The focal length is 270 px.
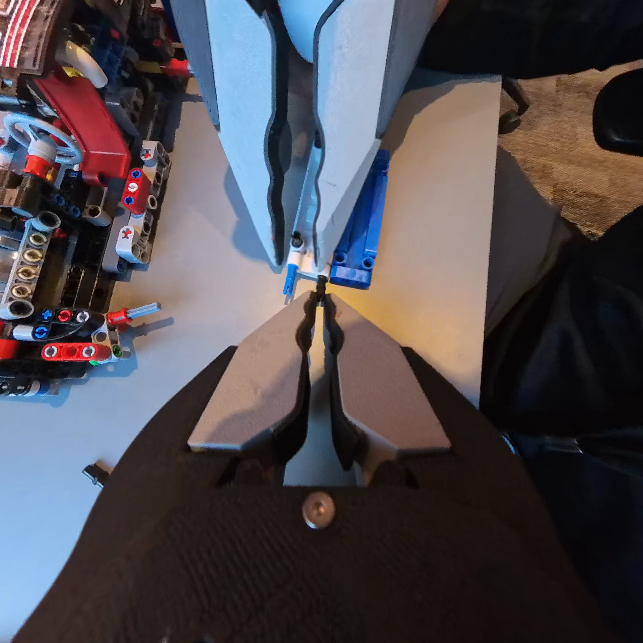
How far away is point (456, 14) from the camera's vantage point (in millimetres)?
165

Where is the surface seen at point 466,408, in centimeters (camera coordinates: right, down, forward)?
(3.9, 2.4, 7.4)

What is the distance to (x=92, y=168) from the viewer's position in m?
0.141

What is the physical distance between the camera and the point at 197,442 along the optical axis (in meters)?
0.065

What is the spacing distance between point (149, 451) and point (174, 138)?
192 mm

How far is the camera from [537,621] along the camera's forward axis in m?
0.038

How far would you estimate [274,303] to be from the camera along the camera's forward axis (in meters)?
0.154

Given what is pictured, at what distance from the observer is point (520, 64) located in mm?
193

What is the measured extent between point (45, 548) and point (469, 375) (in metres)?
0.223

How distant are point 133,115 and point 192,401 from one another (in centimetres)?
18.0

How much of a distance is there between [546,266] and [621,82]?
16.3cm

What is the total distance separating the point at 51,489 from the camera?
130 mm

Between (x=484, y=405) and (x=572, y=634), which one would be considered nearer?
(x=572, y=634)

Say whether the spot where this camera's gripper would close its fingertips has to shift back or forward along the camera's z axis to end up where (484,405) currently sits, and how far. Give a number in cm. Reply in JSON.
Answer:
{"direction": "forward", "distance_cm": 4.1}

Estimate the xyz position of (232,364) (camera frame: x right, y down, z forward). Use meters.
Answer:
(-0.029, 0.014, 0.088)

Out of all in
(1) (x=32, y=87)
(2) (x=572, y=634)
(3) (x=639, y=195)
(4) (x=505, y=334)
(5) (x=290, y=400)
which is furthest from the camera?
(3) (x=639, y=195)

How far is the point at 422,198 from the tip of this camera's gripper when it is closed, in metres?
0.092

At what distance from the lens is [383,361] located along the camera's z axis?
0.293 ft

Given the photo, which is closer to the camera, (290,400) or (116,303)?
(290,400)

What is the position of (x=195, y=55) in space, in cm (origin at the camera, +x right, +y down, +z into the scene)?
(-4.8, -10.1, 10.2)

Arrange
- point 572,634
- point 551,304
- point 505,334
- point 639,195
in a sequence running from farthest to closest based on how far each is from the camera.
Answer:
point 639,195
point 505,334
point 551,304
point 572,634

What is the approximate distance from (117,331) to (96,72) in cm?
11.4

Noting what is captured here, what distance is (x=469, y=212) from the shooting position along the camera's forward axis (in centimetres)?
17.0

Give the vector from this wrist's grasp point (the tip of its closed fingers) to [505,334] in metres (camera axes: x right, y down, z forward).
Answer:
(0.142, 0.025, 0.056)

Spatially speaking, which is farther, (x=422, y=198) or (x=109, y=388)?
(x=422, y=198)

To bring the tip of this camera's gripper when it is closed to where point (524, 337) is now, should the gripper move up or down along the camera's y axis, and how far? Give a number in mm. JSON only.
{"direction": "down", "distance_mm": 26}

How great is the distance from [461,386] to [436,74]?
0.216 meters
